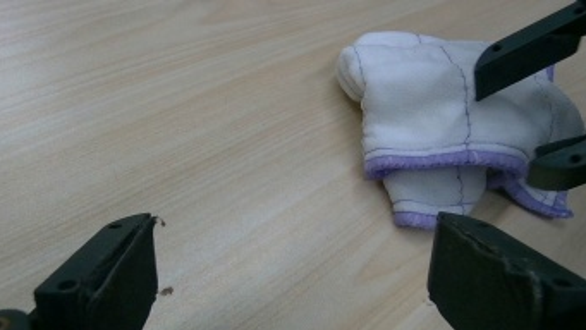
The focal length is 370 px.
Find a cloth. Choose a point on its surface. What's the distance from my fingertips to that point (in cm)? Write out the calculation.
Where the fingertips would meet: at (296, 231), depth ≈ 11.4 cm
Cloth: at (451, 145), depth ≈ 16.1 cm
Ahead = object depth - fingertip depth = 16.1 - 11.4 = 4.7 cm
Right of the fingertips ≈ 7.1 cm
Down from the fingertips ≈ -3.4 cm
Distance = √(ahead² + right² + down²) = √(4.7² + 7.1² + (-3.4)²) = 9.2 cm
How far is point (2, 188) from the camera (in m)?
0.145
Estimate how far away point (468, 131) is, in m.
0.161
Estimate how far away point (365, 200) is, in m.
0.174
